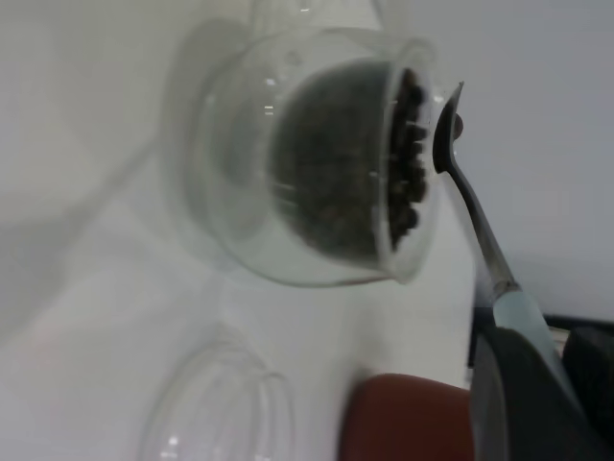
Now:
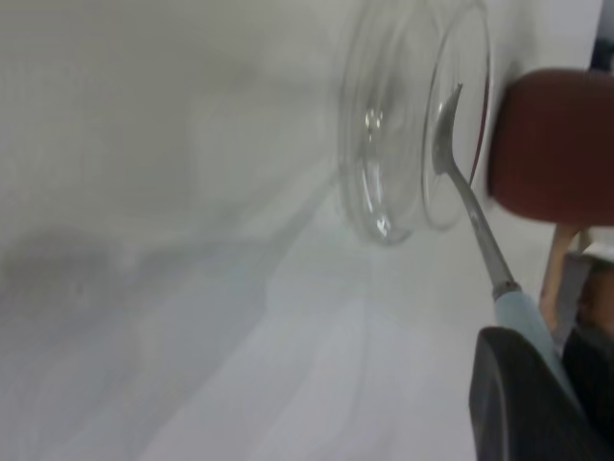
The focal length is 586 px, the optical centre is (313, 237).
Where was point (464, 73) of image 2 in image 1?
[302, 387]
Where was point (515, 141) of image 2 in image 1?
[362, 440]
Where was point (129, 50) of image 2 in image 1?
out of view
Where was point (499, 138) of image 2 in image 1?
[349, 435]
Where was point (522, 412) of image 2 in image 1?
on the gripper
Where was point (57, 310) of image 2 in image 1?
out of view
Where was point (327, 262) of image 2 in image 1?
out of view
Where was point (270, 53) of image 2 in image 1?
[66, 432]
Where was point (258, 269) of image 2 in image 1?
out of view
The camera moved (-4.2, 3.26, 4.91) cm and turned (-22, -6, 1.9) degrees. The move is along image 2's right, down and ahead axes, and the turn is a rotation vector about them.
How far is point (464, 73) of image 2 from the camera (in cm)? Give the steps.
Same point in image 1: (302, 387)
Lens distortion: small
With the camera's turn undone = (302, 387) rotated by (22, 6, -1.9) degrees = (365, 158)
Shift in x = 365 - 464 = -99 px
Pixels from centre = 365 - 313 = 52 px
Depth = (focal length · move right - pixels from centre · move ahead) / shift = (586 · (-4.2) - 52 · 4.91) / (-99) = (-2461.2 - 255.32) / (-99) = -2716.52 / (-99) = 27.4 cm
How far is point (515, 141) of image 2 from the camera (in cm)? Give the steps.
Same point in image 1: (362, 440)
Lens distortion: small
With the camera's turn undone = (362, 440) rotated by (22, 6, -1.9) degrees = (424, 206)
Shift in x = 424 - 515 = -91 px
Pixels from centre = 424 - 313 = 111 px
Depth = (focal length · move right - pixels from centre · move ahead) / shift = (586 · (-4.2) - 111 · 4.91) / (-91) = (-2461.2 - 545.01) / (-91) = -3006.21 / (-91) = 33.0 cm
